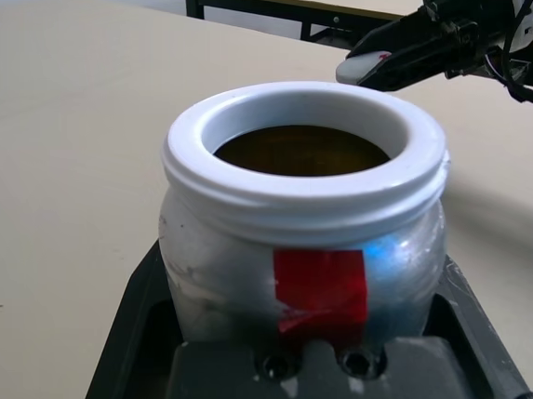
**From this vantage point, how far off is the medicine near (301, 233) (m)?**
0.062

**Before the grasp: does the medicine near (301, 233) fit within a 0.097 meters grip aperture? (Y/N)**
Y

